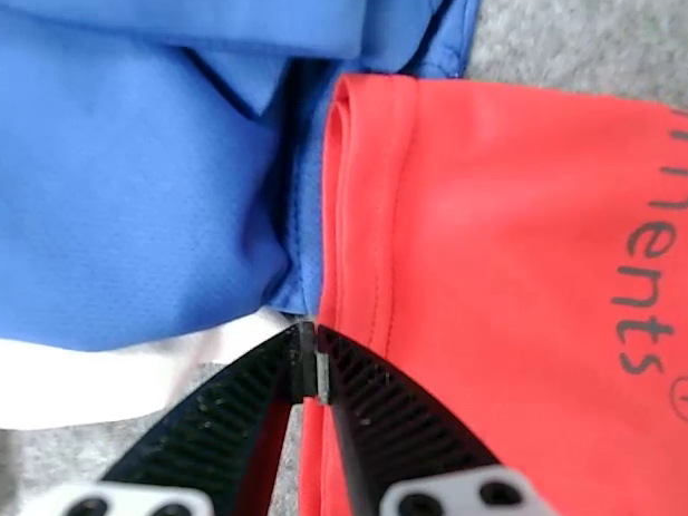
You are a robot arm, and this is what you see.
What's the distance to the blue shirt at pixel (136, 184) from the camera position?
About 94 mm from the camera.
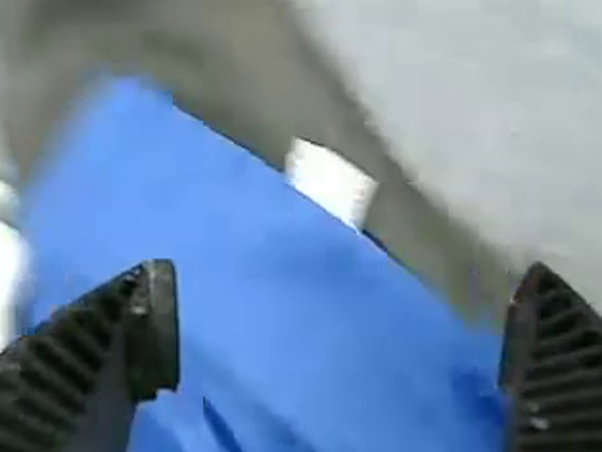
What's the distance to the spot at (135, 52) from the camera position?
About 335 mm from the camera.
